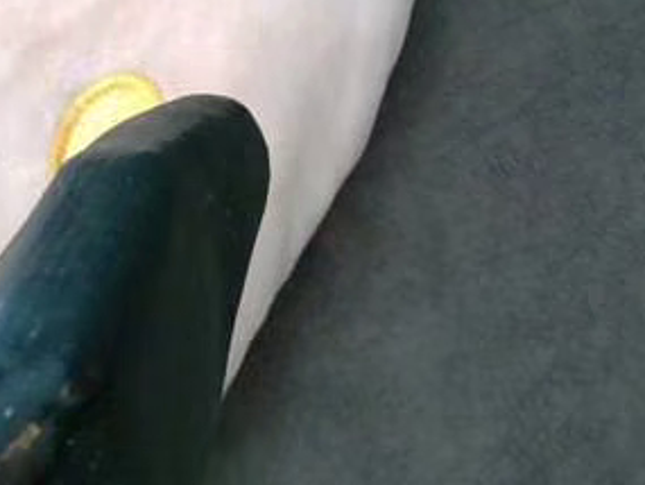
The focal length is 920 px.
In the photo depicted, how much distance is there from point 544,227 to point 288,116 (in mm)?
109

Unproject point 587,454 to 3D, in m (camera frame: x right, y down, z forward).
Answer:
(0.075, 0.060, 0.261)

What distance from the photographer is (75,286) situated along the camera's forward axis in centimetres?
6.3

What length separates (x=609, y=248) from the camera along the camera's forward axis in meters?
0.284

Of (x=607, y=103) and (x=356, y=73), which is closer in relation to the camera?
(x=356, y=73)

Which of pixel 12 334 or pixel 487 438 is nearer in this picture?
pixel 12 334

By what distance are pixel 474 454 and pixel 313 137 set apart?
0.349ft

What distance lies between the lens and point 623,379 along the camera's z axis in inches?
10.48

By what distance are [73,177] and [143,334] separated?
17 mm

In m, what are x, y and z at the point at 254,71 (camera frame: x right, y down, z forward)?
(-0.016, -0.041, 0.216)

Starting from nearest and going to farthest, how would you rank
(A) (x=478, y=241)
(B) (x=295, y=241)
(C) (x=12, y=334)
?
(C) (x=12, y=334), (B) (x=295, y=241), (A) (x=478, y=241)

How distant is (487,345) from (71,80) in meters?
0.156

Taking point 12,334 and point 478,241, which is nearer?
point 12,334

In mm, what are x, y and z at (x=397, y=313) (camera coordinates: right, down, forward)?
(24, 22, 298)

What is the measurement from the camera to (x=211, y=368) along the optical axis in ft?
0.264

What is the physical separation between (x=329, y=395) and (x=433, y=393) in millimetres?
33

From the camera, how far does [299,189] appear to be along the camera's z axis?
23.4 cm

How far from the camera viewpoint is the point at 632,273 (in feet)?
0.915

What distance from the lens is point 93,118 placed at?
0.185 m

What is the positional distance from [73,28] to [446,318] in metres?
0.155

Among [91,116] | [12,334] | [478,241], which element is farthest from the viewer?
[478,241]

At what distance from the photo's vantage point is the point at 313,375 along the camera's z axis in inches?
11.75

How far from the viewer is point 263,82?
21.9 cm
